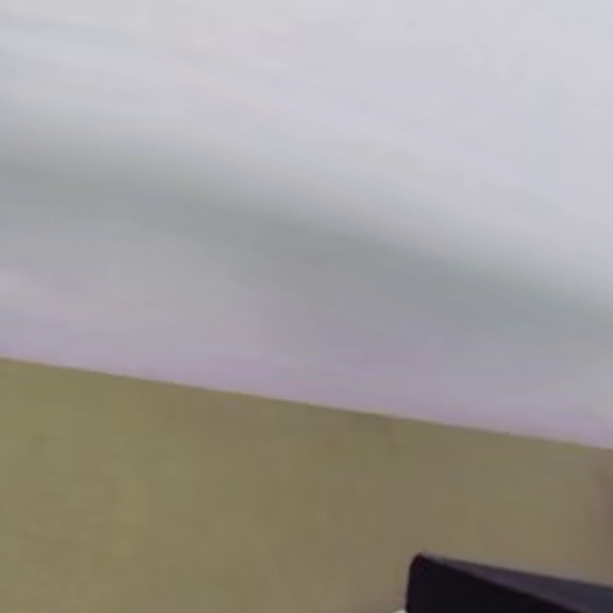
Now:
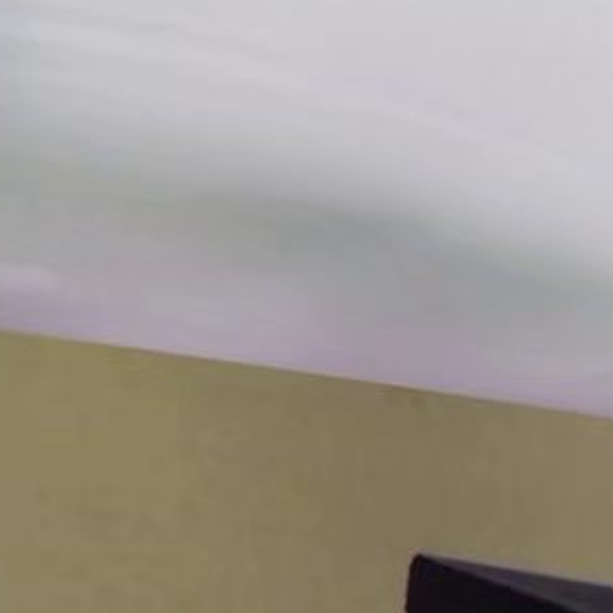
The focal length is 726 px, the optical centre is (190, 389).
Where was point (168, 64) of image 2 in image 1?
[139, 80]
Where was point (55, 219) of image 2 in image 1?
[19, 235]
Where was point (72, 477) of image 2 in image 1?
[32, 501]
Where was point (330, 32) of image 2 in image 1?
[305, 51]
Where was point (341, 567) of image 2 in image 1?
[304, 594]
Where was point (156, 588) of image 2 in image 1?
out of view
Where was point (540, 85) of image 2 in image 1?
[517, 108]
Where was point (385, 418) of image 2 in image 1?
[350, 443]
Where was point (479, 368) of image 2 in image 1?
[446, 391]
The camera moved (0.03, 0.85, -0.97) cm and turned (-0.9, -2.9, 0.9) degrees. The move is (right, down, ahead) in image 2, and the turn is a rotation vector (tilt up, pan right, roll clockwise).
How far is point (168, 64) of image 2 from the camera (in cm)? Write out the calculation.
Match in image 1: (139, 80)
Lens distortion: too large to triangulate
Depth by eye ~ 44.1 cm
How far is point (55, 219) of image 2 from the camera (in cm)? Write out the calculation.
Match in image 1: (19, 235)
Lens distortion: too large to triangulate
Depth by eye ~ 55.0 cm
